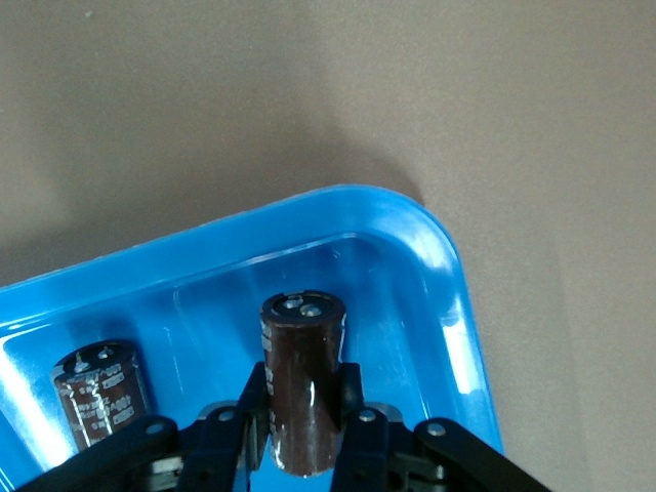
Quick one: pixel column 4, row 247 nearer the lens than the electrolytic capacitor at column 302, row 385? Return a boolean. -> false
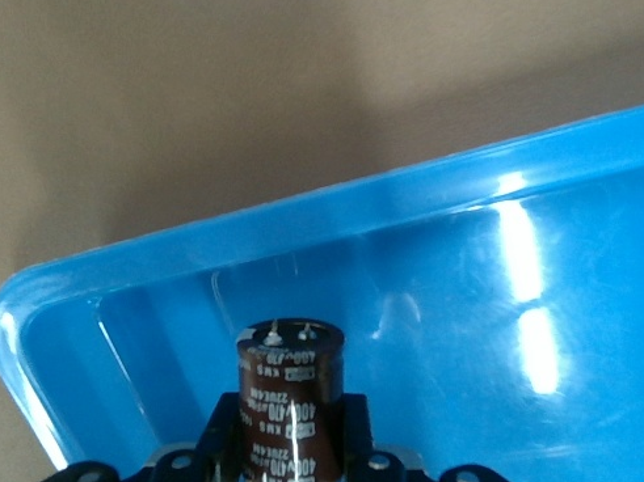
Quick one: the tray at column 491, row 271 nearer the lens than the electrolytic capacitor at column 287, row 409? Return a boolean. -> false
